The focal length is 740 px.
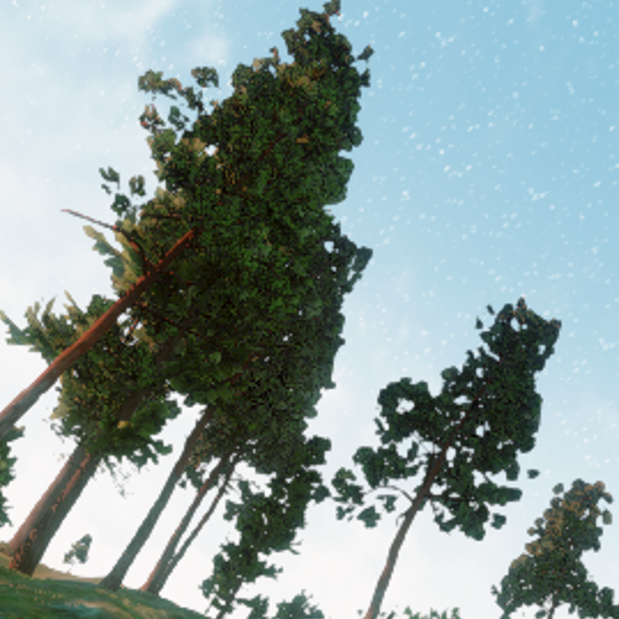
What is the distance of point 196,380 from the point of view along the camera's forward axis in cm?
5701

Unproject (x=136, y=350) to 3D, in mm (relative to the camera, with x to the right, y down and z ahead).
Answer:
(-12028, 3491, 57564)

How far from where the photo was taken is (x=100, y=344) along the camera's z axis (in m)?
56.1

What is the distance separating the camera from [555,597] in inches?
2467

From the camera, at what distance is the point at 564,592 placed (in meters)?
57.1

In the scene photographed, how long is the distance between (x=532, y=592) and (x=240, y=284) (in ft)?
123

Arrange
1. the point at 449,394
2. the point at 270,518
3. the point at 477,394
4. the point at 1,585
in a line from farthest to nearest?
the point at 449,394, the point at 477,394, the point at 270,518, the point at 1,585

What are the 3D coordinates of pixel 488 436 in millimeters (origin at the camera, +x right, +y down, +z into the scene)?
(13521, 9482, 52936)

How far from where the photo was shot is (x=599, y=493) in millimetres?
67486

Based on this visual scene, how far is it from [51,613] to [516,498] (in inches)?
1220

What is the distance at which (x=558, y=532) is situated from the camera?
64564mm

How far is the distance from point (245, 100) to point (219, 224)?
25.9 ft

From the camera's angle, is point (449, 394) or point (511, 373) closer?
point (511, 373)

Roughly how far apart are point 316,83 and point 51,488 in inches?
1655

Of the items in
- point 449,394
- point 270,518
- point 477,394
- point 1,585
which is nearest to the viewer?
point 1,585

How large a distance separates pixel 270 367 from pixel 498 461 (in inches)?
1006

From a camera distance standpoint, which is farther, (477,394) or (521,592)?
(521,592)

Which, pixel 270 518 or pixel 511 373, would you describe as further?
pixel 511 373

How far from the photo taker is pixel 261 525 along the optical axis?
176 ft

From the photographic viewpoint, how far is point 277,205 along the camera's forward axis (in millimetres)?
53733

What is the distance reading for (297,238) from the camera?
189 feet

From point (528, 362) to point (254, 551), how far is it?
86.2ft

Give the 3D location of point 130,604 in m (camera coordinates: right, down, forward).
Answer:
(-11.12, 18.90, 47.42)
